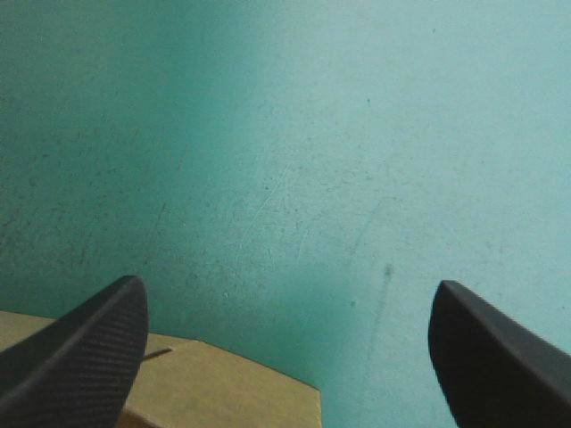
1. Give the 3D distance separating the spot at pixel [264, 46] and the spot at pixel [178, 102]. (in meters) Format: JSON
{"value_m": 0.09}
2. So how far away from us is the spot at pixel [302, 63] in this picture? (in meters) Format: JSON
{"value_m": 0.39}
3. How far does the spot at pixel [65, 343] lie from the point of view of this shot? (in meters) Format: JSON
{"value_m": 0.08}
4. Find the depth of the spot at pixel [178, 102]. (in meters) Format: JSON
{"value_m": 0.39}
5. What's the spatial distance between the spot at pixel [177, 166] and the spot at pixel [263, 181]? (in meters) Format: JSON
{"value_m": 0.08}
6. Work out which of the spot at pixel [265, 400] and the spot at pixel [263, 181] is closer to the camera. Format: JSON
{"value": "spot at pixel [265, 400]"}
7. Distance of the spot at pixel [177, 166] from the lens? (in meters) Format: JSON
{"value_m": 0.38}
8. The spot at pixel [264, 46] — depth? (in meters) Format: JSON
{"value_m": 0.40}
